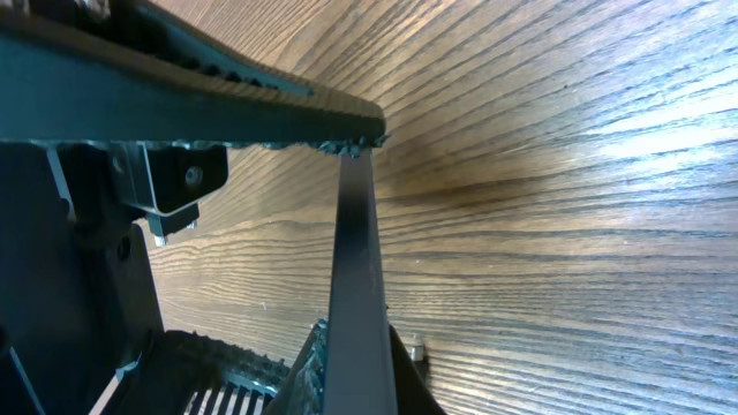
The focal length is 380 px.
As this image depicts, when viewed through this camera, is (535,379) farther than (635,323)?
Yes

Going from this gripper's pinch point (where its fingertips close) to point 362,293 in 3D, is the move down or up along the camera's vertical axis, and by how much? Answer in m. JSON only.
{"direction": "up", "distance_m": 0.017}

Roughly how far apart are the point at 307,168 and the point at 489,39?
0.143 m

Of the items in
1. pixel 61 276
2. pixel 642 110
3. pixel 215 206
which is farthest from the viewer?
pixel 215 206

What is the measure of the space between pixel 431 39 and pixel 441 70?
17 mm

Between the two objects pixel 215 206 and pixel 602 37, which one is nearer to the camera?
pixel 602 37

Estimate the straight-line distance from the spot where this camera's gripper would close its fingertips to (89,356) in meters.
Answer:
0.085

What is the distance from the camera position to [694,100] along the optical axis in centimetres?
11.7

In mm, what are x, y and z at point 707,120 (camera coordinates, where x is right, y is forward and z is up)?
(106, 115, 26)

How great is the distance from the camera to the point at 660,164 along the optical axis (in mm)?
124

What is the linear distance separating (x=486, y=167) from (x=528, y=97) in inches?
1.33

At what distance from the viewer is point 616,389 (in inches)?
5.38

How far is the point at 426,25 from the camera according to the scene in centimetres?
18.4

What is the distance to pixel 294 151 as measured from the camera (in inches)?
10.53

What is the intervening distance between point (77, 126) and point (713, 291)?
0.167 metres

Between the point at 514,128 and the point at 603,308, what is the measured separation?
78mm

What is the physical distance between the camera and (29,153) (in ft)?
0.312

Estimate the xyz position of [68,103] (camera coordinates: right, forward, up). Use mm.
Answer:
(-40, 50, 14)

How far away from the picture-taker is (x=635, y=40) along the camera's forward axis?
126mm

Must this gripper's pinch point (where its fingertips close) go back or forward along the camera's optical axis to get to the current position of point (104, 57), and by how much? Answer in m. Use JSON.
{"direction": "back", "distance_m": 0.043}

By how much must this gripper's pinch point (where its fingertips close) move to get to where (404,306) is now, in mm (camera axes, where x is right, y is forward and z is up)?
(21, 111, -20)

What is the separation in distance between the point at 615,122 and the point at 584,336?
3.18 inches

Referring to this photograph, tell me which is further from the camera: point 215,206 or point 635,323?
point 215,206

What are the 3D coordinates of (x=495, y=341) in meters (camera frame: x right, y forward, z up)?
(0.059, 0.169, -0.062)

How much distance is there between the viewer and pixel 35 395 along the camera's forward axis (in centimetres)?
9.6

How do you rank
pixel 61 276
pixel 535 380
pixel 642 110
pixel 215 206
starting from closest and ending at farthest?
pixel 61 276 → pixel 642 110 → pixel 535 380 → pixel 215 206

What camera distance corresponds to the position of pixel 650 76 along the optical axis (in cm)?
12.4
